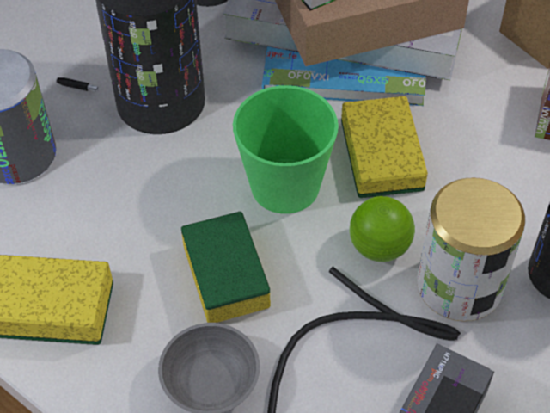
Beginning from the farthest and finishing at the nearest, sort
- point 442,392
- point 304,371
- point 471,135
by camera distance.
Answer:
point 471,135 > point 304,371 > point 442,392

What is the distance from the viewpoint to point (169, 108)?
0.975 m

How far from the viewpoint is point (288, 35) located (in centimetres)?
102.9

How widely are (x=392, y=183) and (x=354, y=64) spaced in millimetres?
152

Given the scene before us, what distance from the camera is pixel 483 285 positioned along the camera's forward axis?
32.60 inches

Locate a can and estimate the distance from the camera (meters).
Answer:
(469, 248), 0.791 meters

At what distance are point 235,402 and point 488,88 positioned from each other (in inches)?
16.65

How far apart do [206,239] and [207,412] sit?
15.8 cm

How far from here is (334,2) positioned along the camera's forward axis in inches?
37.71

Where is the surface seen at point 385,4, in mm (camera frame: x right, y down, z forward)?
(102, -185, 955)

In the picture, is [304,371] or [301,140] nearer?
[304,371]

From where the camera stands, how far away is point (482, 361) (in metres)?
0.855

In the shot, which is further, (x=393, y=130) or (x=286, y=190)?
(x=393, y=130)

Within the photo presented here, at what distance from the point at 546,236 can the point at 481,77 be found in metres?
0.254

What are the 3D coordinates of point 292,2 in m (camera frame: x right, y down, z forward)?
(0.016, -0.190, 0.967)

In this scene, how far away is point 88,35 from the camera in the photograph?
108.1 cm

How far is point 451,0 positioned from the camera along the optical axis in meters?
0.973

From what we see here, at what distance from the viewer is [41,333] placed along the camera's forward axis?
85.8 centimetres
